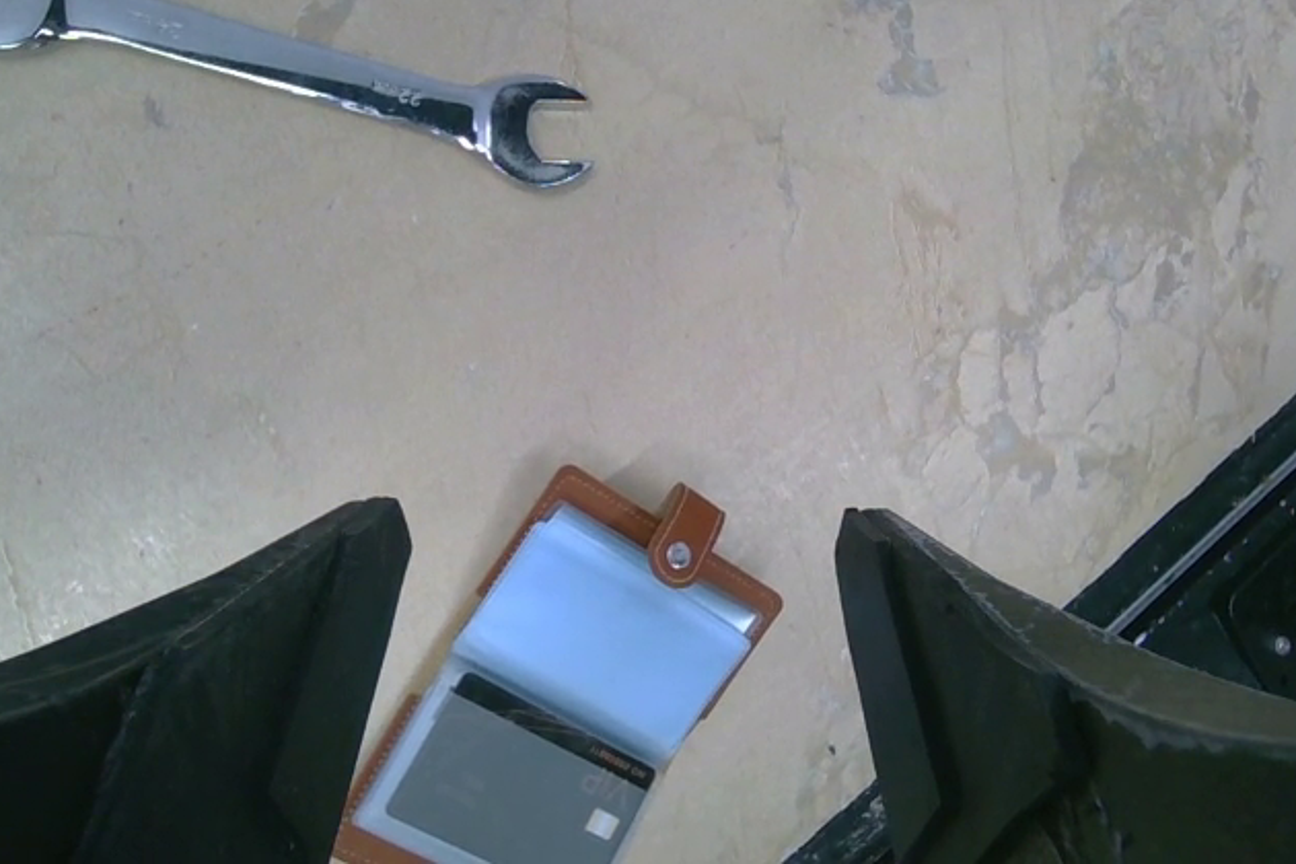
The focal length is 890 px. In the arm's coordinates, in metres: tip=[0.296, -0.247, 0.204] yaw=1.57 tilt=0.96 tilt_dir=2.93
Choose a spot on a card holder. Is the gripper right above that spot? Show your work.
Card holder: pixel (618, 622)
Where the gripper would land: (494, 483)
Gap right in the picture: about 0.045 m
Gap up in the picture: about -0.051 m
Picture right, in the arm's axes = (cos(yaw), sin(yaw)) = (cos(1.57), sin(1.57)) = (0.001, 1.000)
Picture up, in the arm's axes = (-sin(yaw), cos(yaw)) = (-1.000, 0.001)
Move = gap right * picture right + gap up * picture up = 0.045 * (0.001, 1.000) + (-0.051) * (-1.000, 0.001) = (0.051, 0.045) m
New position = tip + move = (0.296, -0.247) + (0.051, 0.045) = (0.347, -0.202) m
Distance to move = sqrt(0.051^2 + 0.045^2) = 0.068 m
Lined up (within 0.02 m)? 0.068 >= 0.02, so no
